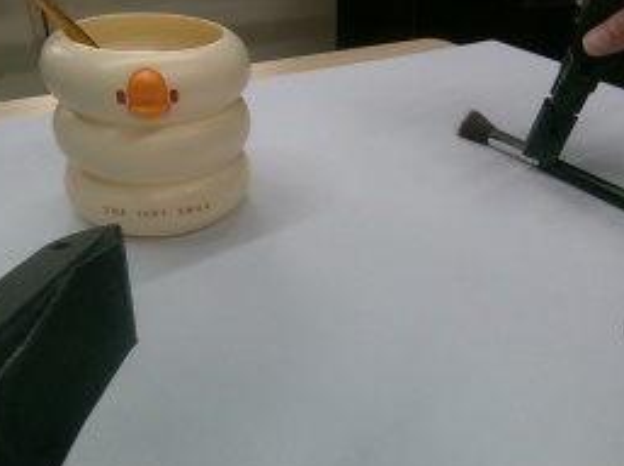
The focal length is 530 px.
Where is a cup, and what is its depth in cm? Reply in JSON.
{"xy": [144, 124], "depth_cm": 24.4}
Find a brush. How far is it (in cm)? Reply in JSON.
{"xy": [489, 137], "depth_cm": 40.9}
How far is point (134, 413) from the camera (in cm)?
19.1
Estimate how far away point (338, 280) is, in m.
0.263
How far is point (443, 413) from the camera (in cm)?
20.0
